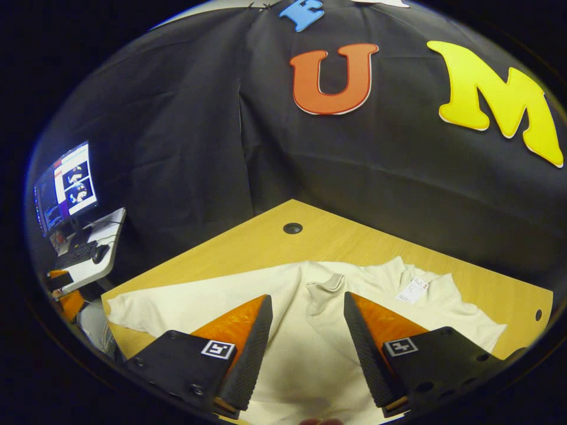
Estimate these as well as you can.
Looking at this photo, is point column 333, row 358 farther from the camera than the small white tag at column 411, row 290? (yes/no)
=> No
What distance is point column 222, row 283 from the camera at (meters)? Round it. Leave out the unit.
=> 0.37
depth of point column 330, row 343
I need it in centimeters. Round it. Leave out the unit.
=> 22
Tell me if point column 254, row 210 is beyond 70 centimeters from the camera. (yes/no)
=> Yes
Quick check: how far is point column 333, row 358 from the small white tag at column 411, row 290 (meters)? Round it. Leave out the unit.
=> 0.21
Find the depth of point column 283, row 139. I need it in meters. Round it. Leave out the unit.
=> 0.65
